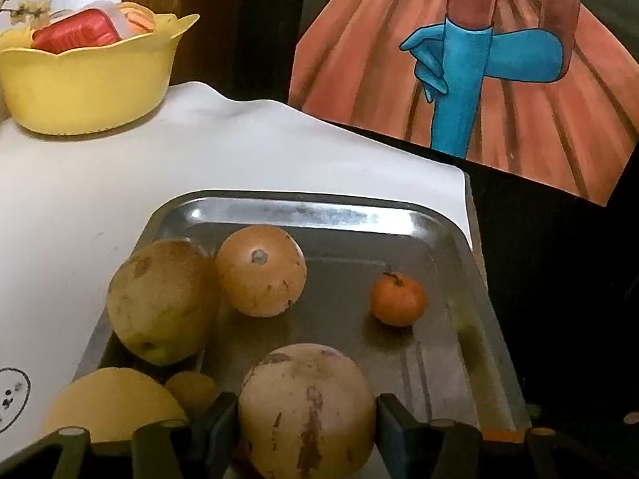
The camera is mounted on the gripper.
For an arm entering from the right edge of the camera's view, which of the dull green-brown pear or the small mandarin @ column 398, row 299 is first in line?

The small mandarin.

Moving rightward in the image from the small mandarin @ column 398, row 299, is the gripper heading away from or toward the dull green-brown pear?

Away from.

